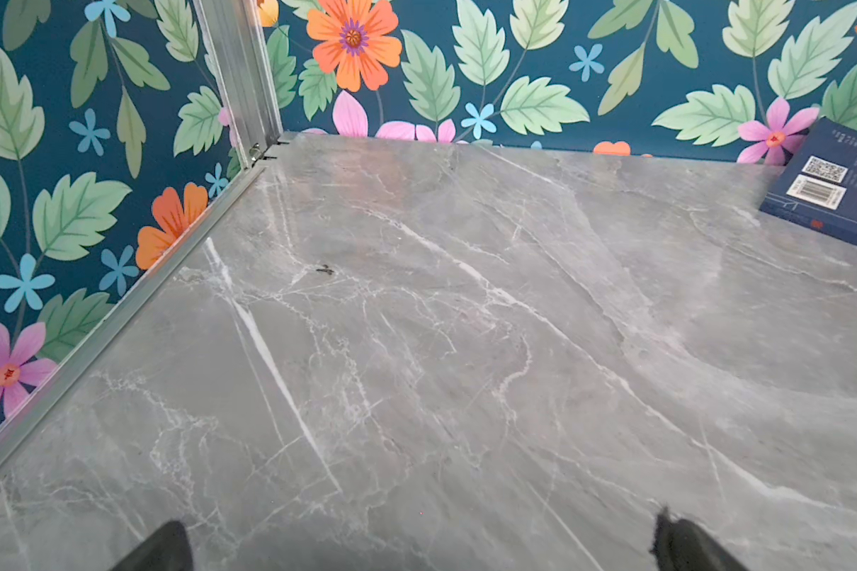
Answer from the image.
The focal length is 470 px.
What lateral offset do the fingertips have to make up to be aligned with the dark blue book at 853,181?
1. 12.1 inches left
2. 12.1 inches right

2.

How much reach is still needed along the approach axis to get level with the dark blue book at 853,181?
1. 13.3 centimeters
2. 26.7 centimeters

2.

